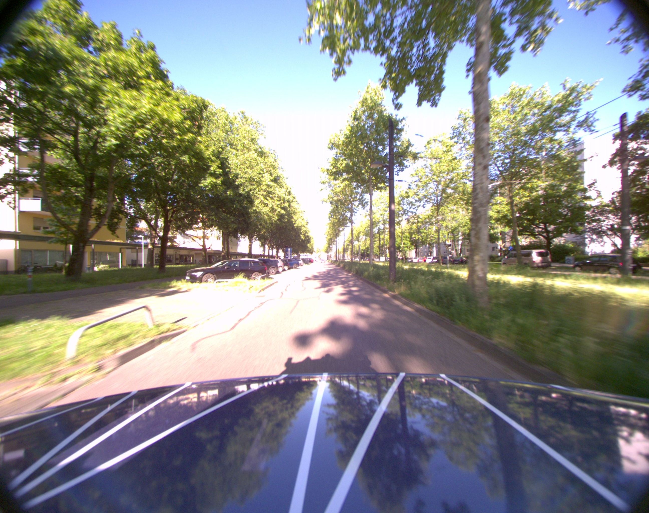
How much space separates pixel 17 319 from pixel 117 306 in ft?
6.38

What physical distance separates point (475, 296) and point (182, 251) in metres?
49.9

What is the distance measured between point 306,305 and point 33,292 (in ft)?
34.8

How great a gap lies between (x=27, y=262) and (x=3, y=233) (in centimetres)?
675

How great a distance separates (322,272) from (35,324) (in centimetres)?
2008

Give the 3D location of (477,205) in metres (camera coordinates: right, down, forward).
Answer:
(3.43, -1.22, 5.16)

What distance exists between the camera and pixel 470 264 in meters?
5.25

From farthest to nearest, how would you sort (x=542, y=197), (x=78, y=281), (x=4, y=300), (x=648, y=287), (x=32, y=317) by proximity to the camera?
(x=542, y=197) → (x=78, y=281) → (x=648, y=287) → (x=4, y=300) → (x=32, y=317)

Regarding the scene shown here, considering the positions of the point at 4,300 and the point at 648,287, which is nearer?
the point at 4,300

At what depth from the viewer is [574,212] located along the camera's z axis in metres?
22.6

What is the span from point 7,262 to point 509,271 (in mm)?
42310

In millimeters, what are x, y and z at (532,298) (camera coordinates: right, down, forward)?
(3781, 723, 4175)

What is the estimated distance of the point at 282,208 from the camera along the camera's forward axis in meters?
31.0

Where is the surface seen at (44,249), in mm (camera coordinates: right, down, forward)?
(-28701, -1000, 23299)

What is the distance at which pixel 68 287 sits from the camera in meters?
9.89

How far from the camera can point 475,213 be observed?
520cm

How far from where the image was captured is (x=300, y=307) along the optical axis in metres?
7.83

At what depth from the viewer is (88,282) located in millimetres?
11979

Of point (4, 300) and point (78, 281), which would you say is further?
point (78, 281)

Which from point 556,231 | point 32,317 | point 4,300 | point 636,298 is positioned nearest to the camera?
point 32,317

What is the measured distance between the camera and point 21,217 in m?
21.5

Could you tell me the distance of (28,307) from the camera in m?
6.87

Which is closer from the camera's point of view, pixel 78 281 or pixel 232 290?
pixel 232 290
